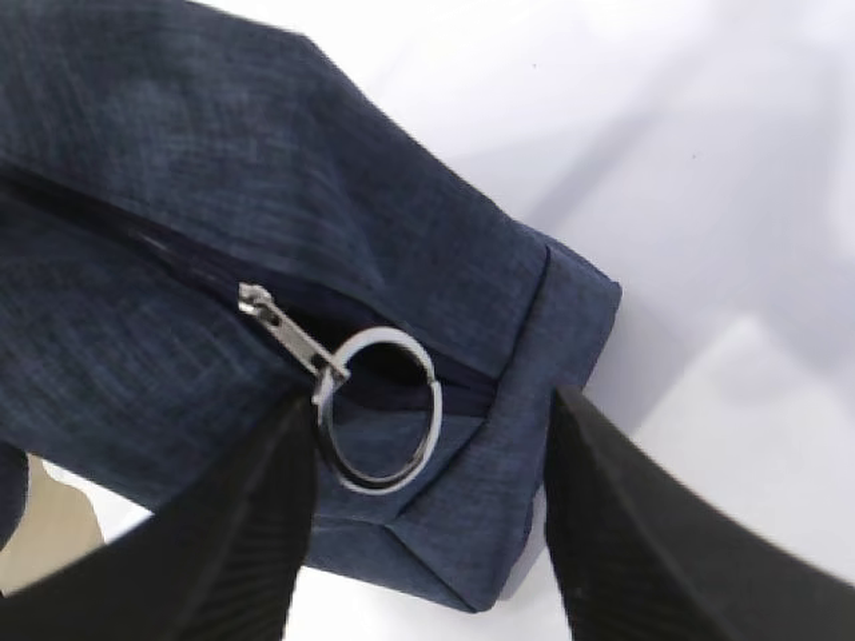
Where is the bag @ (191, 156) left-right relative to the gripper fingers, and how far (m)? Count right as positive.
-0.041

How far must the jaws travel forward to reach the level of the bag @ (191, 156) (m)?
0.019

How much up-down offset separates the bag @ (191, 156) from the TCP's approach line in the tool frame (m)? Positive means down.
-0.047

